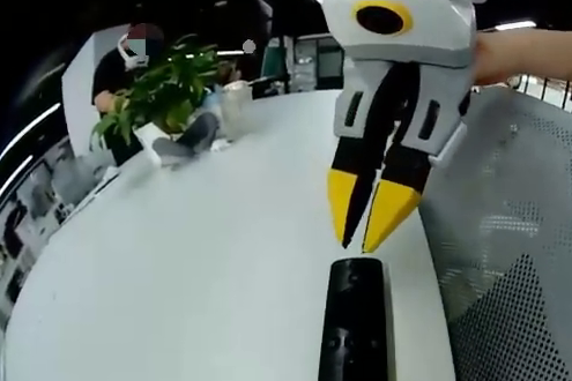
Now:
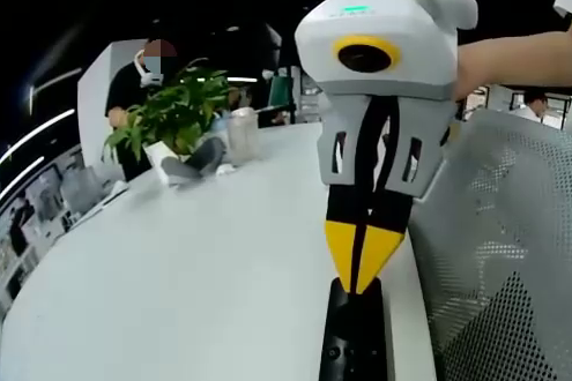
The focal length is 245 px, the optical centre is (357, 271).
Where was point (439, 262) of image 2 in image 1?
[448, 239]
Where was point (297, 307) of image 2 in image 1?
[303, 291]
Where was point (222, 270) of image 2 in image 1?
[222, 254]
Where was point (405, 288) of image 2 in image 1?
[414, 267]
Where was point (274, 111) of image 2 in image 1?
[267, 82]
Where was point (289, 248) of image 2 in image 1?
[291, 226]
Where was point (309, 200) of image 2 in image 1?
[308, 170]
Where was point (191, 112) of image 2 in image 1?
[180, 90]
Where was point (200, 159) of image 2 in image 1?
[193, 137]
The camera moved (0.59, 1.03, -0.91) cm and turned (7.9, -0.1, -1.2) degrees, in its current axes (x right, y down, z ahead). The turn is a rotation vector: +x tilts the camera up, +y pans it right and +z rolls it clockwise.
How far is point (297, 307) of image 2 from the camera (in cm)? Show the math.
In image 1: (303, 291)
Lens distortion: small
Corrected for the turn = (303, 291) rotated by (-7.9, 0.1, 1.2) degrees = (302, 324)
Shift in y = 324 - 307 = 17 px
Pixels from centre = 324 - 271 = 53 px
Depth = (focal length × move down - pixels from centre × move ahead) / shift = (245 × 1.03 - 53 × (-0.91)) / 17 = (252.35 - (-48.23)) / 17 = 300.58 / 17 = 17.7 cm
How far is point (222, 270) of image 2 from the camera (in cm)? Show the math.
In image 1: (222, 254)
Lens distortion: too large to triangulate
Depth by eye ≈ 21.2 cm
